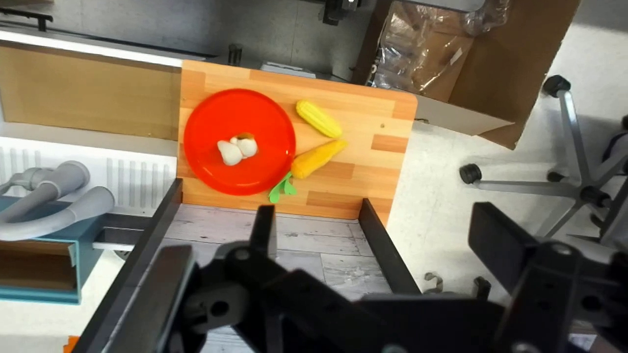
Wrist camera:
Checking: how far is pixel (312,314) from my camera right now (millimetres)?

The camera sees pixel (312,314) at a depth of 83 mm.

Out of the red plate and pixel (487,188), which is closer in? Don't guess: give "unknown" if it isn't shown.

Comparing how far the red plate and pixel (487,188) are from the camera, the nearer is the red plate.

